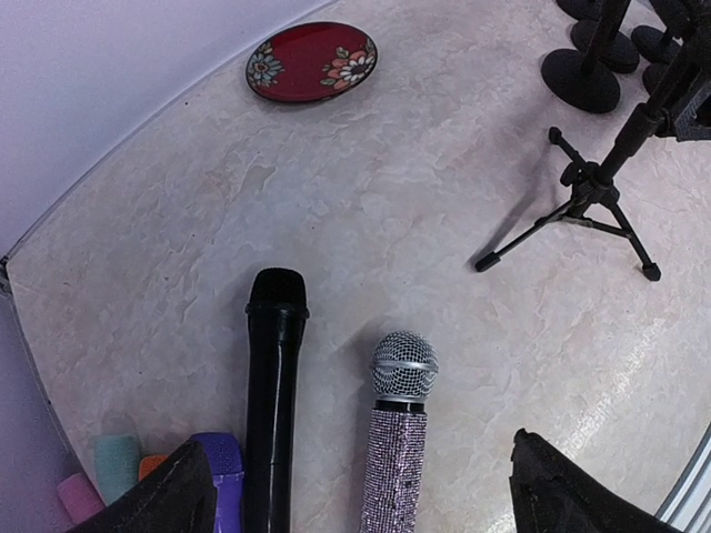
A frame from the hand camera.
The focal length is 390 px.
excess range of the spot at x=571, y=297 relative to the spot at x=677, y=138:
11.3 cm
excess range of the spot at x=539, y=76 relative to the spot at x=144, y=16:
6.3 cm
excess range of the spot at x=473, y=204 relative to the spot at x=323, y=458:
7.0 cm
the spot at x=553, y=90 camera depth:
40.1 cm
